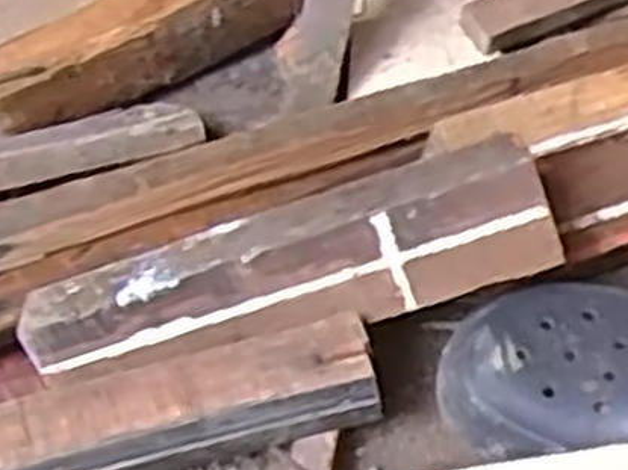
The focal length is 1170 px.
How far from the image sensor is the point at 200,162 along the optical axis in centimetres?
65.0

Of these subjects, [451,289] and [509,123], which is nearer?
[451,289]

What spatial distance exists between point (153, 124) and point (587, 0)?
292 mm

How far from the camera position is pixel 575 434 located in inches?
22.26

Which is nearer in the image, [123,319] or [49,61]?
[123,319]

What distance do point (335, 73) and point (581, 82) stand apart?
147mm

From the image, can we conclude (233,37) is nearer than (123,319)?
No

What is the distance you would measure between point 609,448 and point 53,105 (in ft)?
1.271

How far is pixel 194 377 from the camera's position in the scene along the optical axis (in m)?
0.568

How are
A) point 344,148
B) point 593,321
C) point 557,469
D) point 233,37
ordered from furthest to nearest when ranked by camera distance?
point 233,37
point 344,148
point 593,321
point 557,469

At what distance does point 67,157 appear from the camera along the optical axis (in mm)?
702

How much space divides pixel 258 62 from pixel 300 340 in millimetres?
255

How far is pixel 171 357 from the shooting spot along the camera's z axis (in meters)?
0.576

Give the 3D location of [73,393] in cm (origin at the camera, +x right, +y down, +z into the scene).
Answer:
(-11.8, 7.8, 57.1)

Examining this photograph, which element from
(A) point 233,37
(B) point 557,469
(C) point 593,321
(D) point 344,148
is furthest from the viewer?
(A) point 233,37

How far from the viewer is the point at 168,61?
0.736m

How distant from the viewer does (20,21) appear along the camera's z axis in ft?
2.422

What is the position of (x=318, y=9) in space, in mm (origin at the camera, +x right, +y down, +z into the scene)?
(3, -134, 699)

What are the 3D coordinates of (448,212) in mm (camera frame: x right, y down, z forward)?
(65, -11, 565)

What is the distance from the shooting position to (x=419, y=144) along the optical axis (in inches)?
26.86

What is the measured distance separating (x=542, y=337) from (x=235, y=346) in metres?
0.154

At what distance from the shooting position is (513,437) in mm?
576

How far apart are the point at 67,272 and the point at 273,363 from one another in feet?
0.470
